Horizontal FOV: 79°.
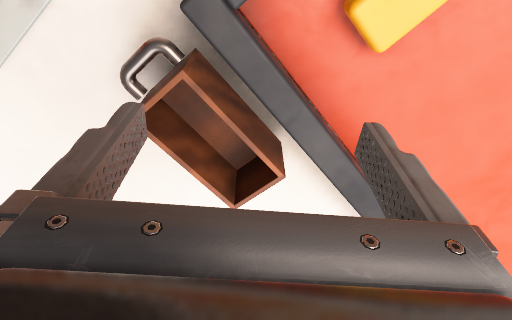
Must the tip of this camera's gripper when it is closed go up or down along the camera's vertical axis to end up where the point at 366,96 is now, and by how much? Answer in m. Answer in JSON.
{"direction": "up", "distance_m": 0.044}

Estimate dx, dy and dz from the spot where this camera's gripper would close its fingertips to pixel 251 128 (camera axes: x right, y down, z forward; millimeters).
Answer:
(-3, -11, 99)

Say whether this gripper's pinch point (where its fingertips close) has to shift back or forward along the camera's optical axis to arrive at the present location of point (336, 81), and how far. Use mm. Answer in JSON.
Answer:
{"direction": "forward", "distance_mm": 124}

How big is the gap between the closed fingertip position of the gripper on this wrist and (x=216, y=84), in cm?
10.5

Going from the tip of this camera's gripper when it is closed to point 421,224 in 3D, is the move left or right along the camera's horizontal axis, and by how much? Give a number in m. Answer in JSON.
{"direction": "right", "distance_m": 0.043}

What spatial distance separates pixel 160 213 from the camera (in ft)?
0.244

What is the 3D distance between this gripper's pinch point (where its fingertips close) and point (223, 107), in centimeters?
8.1

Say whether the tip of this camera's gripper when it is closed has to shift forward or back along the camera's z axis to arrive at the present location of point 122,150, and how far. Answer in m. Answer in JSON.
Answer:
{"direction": "back", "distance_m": 0.032}

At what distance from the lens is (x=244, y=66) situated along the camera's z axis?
23.4 cm

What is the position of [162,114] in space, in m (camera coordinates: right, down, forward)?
(-0.081, -0.039, 0.269)

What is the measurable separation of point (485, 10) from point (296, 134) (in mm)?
183

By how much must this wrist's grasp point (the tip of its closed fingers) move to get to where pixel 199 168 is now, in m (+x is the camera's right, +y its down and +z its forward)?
(-0.048, 0.023, 0.106)

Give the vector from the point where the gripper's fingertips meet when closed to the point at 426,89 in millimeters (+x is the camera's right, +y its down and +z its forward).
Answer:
(160, -50, 128)

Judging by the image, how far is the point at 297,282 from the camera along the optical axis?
0.211 ft

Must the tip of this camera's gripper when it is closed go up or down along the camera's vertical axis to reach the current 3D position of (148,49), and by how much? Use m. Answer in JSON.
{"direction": "up", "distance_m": 0.065}

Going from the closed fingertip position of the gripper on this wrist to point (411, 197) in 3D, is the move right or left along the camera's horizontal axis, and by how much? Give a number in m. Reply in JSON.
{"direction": "right", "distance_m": 0.056}

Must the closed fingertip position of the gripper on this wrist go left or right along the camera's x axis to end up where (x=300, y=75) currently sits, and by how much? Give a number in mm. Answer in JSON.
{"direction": "right", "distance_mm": 41}

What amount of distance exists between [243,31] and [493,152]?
294 millimetres

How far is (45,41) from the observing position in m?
0.275

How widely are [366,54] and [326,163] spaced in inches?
4.00
